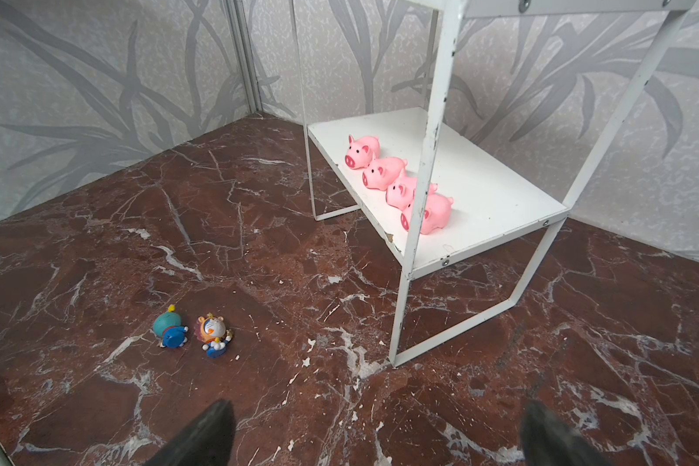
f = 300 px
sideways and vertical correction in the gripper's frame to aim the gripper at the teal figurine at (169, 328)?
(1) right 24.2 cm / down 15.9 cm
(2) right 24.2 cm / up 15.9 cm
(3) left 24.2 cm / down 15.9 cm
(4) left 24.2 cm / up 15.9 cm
3
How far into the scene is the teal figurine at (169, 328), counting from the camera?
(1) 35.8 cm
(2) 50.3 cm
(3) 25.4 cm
1
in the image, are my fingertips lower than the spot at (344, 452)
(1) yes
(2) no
2
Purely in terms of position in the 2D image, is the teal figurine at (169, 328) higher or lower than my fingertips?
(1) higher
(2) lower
1
